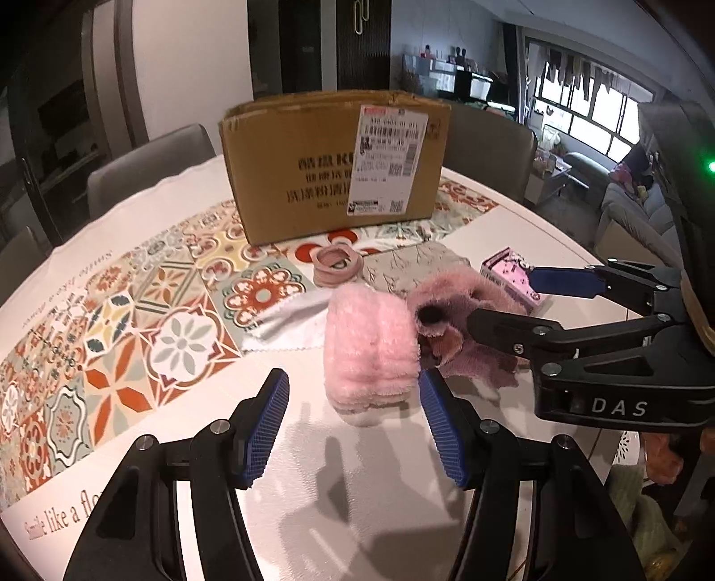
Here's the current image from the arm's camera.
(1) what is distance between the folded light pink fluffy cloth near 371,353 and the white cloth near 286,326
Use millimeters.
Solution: 97
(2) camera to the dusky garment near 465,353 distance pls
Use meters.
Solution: 0.147
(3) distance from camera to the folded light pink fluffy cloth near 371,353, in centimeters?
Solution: 14.8
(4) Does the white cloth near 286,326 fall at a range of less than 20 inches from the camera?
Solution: Yes.
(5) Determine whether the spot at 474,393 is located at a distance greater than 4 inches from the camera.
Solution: Yes.
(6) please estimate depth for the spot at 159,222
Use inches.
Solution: 14.0
